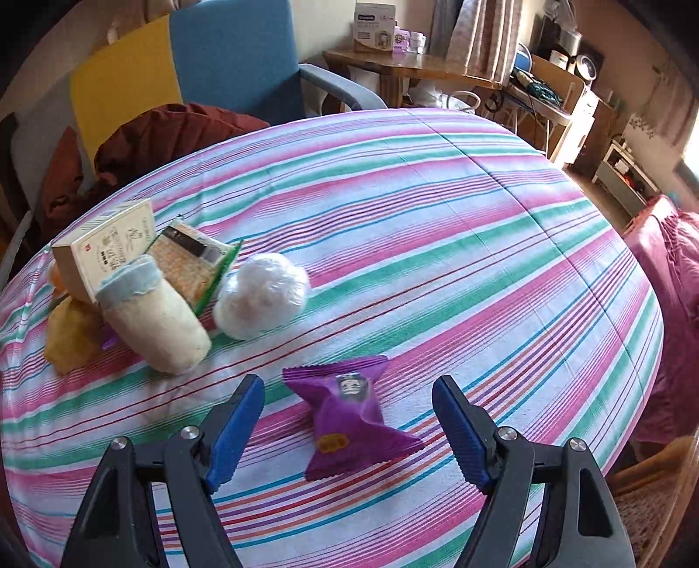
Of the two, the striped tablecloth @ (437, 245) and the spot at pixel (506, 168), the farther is the spot at pixel (506, 168).
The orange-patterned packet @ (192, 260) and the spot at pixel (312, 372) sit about twelve centimetres from each other.
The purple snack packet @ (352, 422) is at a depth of eleven centimetres.
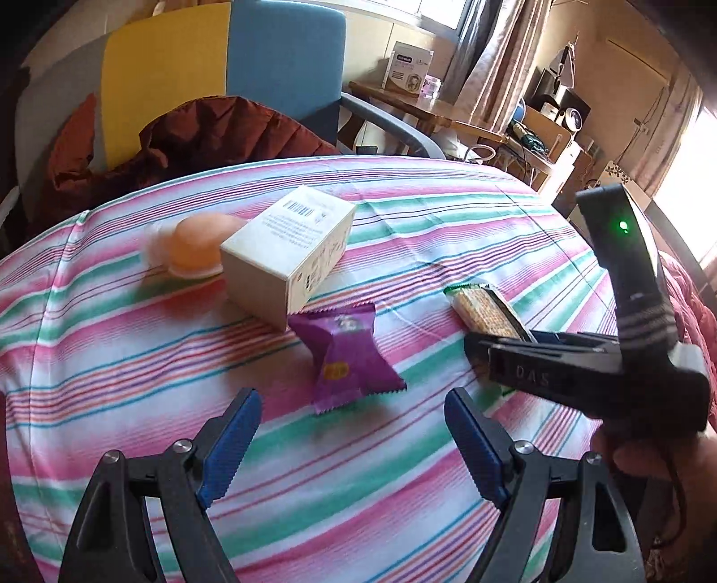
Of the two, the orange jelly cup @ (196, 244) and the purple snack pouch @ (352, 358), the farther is the orange jelly cup.
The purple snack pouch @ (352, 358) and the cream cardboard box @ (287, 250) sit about seven centimetres from each other.
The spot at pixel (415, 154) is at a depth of fifty-six centimetres.
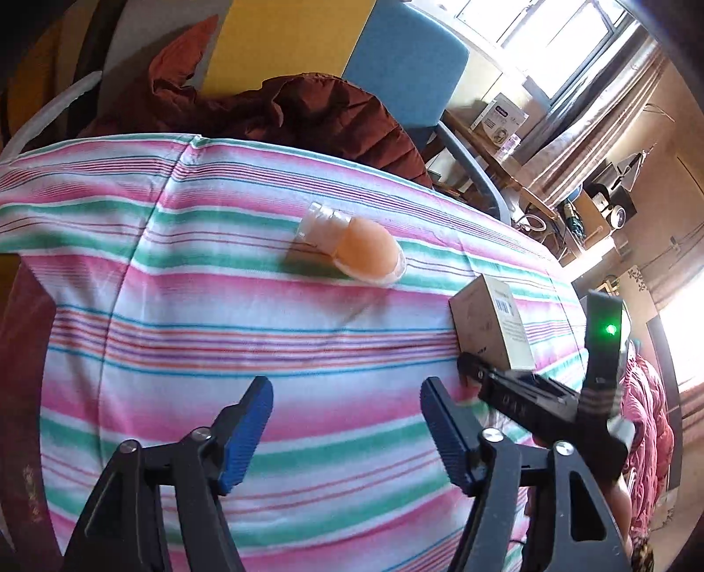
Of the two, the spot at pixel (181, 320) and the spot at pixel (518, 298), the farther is the spot at pixel (518, 298).
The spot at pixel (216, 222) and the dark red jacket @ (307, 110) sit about thirty-three centimetres from each other.
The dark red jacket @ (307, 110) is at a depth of thirty-seven centimetres.
